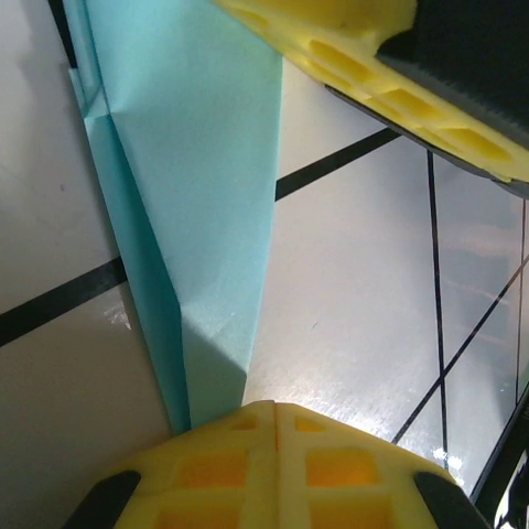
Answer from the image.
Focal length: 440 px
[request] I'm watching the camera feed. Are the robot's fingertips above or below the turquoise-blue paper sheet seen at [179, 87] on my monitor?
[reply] below
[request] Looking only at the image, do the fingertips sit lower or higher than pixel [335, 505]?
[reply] higher
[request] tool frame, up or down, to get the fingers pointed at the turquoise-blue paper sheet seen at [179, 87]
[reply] up
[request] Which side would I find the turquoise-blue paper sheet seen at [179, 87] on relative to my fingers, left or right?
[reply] left
